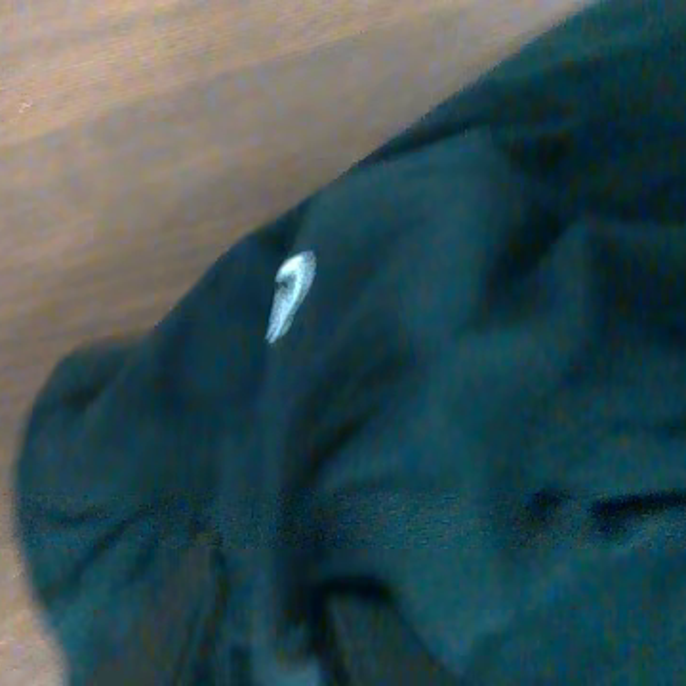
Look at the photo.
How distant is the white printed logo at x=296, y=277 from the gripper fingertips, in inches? 4.9
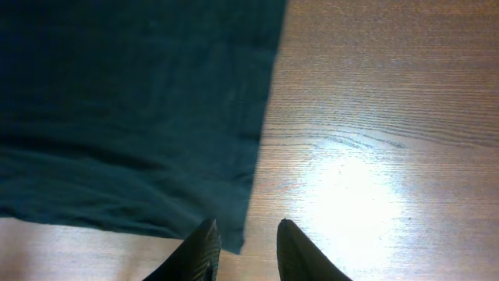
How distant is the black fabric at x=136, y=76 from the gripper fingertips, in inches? 8.8
